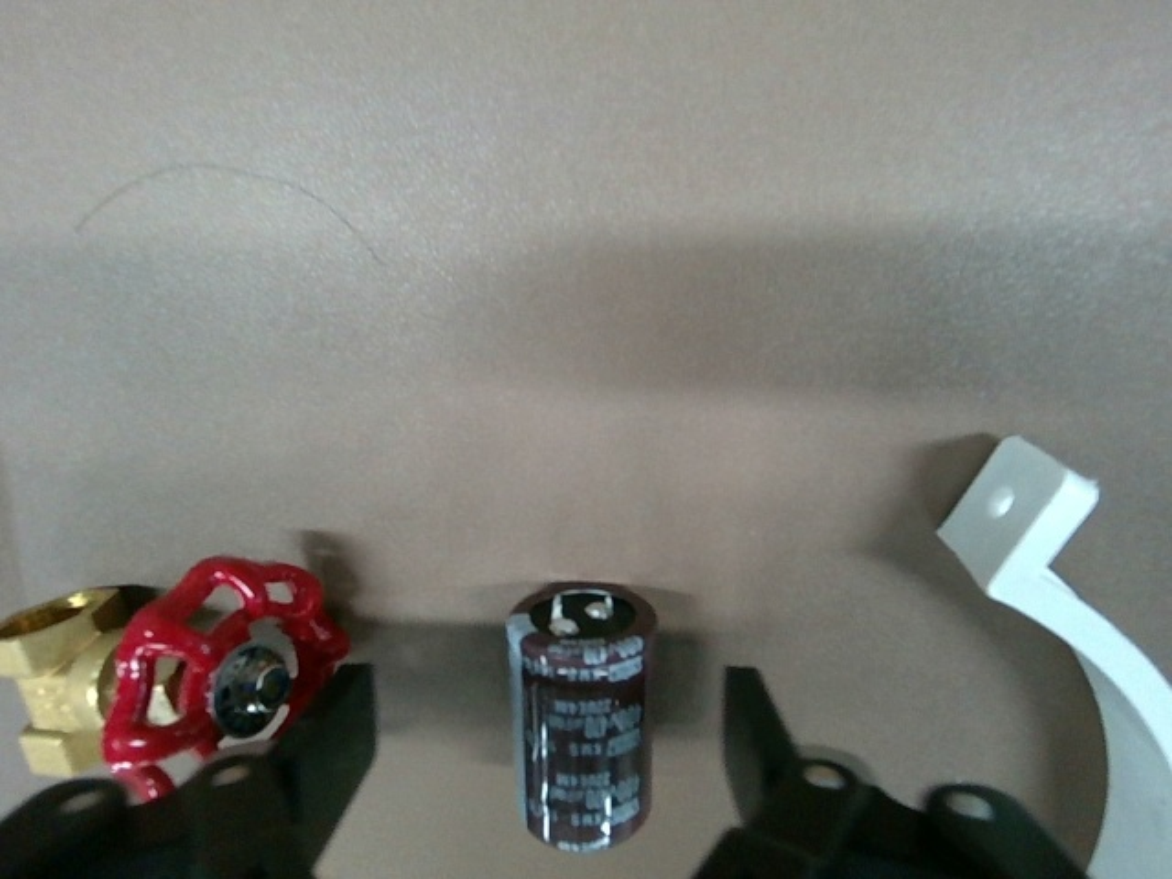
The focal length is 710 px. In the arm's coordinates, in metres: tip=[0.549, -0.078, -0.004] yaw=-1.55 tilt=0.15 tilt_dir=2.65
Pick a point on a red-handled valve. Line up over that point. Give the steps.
Red-handled valve: pixel (218, 652)
Spot straight below the gripper: (547, 715)
Gap right in the image: about -0.055 m
Gap up in the image: about 0.033 m
Image right, in the arm's axes = (cos(yaw), sin(yaw)) = (cos(-1.55), sin(-1.55)) = (0.021, -1.000)
Image up, in the arm's axes = (-sin(yaw), cos(yaw)) = (1.000, 0.021)
Move = gap right * image right + gap up * image up = -0.055 * (0.021, -1.000) + 0.033 * (1.000, 0.021) = (0.032, 0.056) m
Goal = tip + move = (0.549, -0.078) + (0.032, 0.056) = (0.581, -0.022) m
Length of the move = sqrt(0.032^2 + 0.056^2) = 0.064 m
Lined up to begin with (within 0.02 m)? 0.064 >= 0.02, so no
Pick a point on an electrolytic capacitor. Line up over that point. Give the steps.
Electrolytic capacitor: pixel (581, 715)
Spot straight below the gripper: (547, 715)
Gap right in the image: about 0.010 m
Gap up in the image: about 0.018 m
Image right, in the arm's axes = (cos(yaw), sin(yaw)) = (cos(-1.55), sin(-1.55)) = (0.021, -1.000)
Image up, in the arm's axes = (-sin(yaw), cos(yaw)) = (1.000, 0.021)
Move = gap right * image right + gap up * image up = 0.010 * (0.021, -1.000) + 0.018 * (1.000, 0.021) = (0.018, -0.010) m
Goal = tip + move = (0.549, -0.078) + (0.018, -0.010) = (0.567, -0.088) m
Length of the move = sqrt(0.018^2 + (-0.010)^2) = 0.021 m
Lined up to begin with (within 0.02 m)? 0.021 >= 0.02, so no
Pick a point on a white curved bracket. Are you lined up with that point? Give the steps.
White curved bracket: pixel (1052, 605)
Spot straight below the gripper: (547, 715)
Gap right in the image: about 0.094 m
Gap up in the image: about 0.041 m
Image right, in the arm's axes = (cos(yaw), sin(yaw)) = (cos(-1.55), sin(-1.55)) = (0.021, -1.000)
Image up, in the arm's axes = (-sin(yaw), cos(yaw)) = (1.000, 0.021)
Move = gap right * image right + gap up * image up = 0.094 * (0.021, -1.000) + 0.041 * (1.000, 0.021) = (0.043, -0.093) m
Goal = tip + move = (0.549, -0.078) + (0.043, -0.093) = (0.592, -0.171) m
Length of the move = sqrt(0.043^2 + (-0.093)^2) = 0.102 m
Lined up (within 0.02 m)? 0.102 >= 0.02, so no
